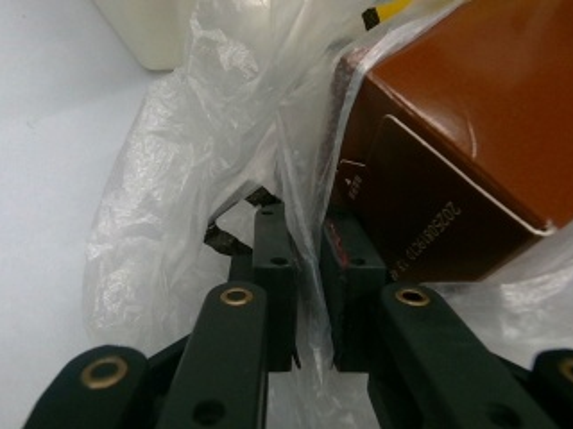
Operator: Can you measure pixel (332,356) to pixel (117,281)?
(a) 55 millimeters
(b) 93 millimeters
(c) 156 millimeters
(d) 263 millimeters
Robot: (a) 55 millimeters
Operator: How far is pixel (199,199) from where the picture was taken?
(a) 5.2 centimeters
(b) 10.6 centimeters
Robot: (b) 10.6 centimeters
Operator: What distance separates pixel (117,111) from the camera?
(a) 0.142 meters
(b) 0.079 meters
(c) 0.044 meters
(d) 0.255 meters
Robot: (a) 0.142 meters
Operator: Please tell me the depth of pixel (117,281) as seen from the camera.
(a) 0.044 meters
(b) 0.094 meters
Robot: (b) 0.094 meters
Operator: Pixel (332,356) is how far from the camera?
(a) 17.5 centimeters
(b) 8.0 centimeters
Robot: (b) 8.0 centimeters
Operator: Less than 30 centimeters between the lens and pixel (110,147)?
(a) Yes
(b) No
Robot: (a) Yes
